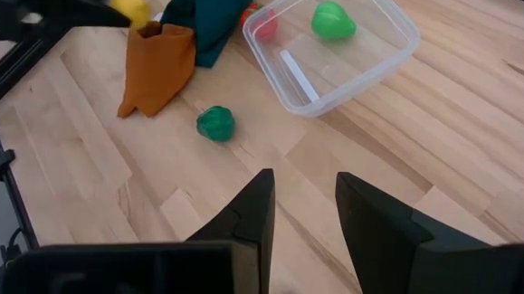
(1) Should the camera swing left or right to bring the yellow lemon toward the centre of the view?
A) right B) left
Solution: B) left
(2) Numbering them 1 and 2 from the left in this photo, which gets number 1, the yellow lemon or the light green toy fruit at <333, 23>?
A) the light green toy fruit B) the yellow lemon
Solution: B) the yellow lemon
